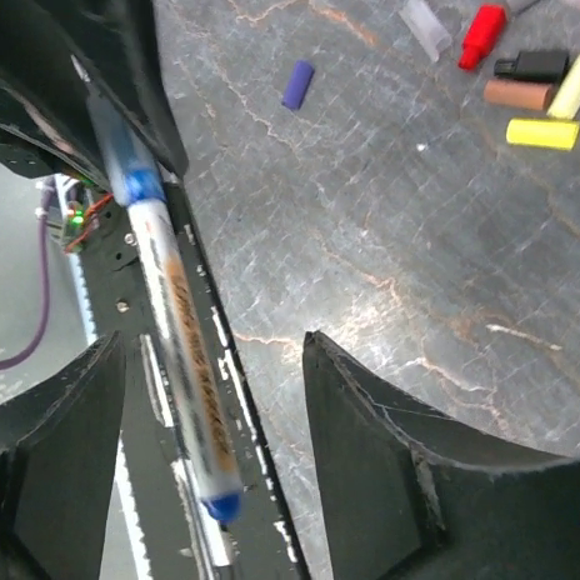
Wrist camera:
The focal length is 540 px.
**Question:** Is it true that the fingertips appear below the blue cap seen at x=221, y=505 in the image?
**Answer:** No.

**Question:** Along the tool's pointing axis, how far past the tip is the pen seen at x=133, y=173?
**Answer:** 4.7 cm from the fingertips.

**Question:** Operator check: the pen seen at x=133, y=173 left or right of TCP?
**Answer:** Left.

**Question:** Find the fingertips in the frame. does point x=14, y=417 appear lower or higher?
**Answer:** Point x=14, y=417 is lower in the frame.

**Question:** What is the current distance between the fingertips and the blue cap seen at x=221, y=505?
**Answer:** The fingertips are 4.2 cm from the blue cap seen at x=221, y=505.

